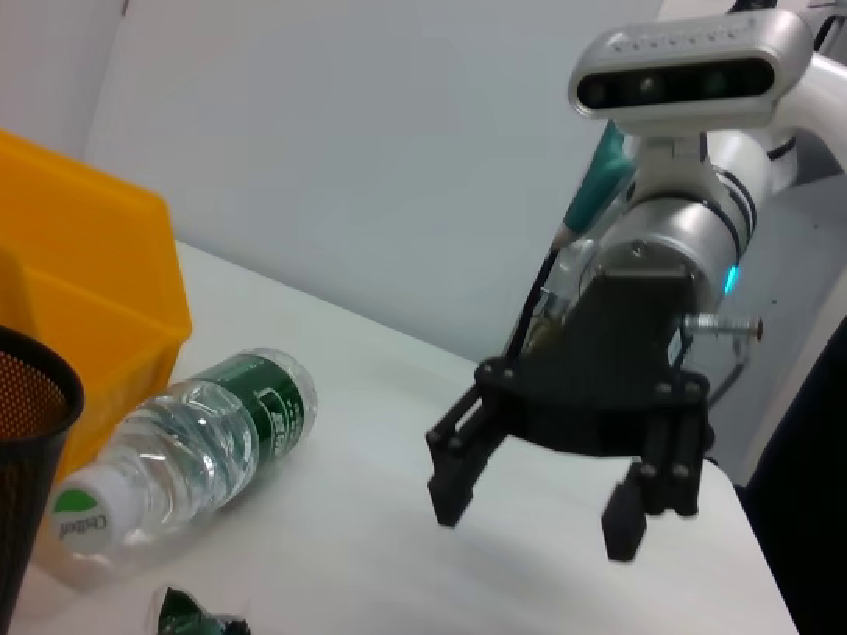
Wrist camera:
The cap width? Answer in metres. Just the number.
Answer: 0.035
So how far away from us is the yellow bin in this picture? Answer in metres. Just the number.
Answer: 0.352
